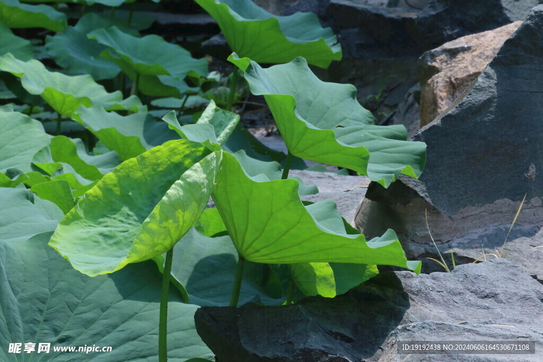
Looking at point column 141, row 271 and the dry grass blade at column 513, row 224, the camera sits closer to point column 141, row 271.
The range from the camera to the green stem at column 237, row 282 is 1.36 m.
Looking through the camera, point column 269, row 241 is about 1.25 m away.
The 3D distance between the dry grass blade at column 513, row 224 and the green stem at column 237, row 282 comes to 0.68 m.
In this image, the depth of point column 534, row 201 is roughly 1.75 m.
